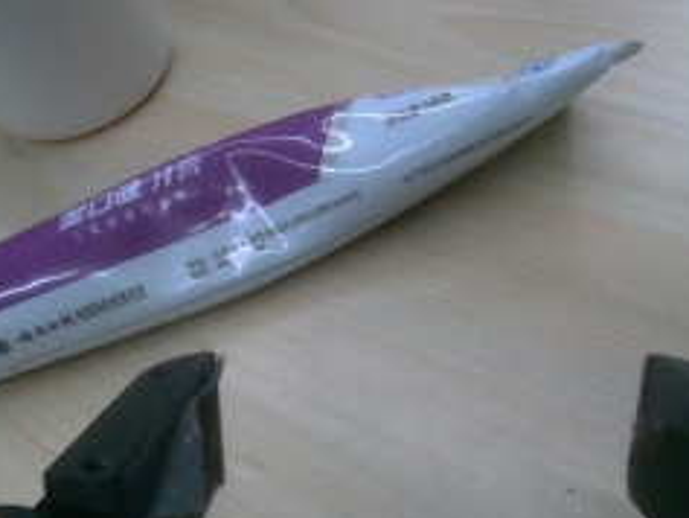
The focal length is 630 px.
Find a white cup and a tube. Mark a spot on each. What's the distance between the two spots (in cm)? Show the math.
White cup: at (59, 62), depth ≈ 19.6 cm
Tube: at (190, 234), depth ≈ 15.4 cm
Difference in the image plane ≈ 8.1 cm
Depth difference = 19.6 - 15.4 = 4.2 cm
Straight-line distance = sqrt(difference in the image plane^2 + depth difference^2) = sqrt(8.1^2 + 4.2^2) = 9.1 cm
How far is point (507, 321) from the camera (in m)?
0.15
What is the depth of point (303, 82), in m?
0.21
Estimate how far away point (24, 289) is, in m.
0.15
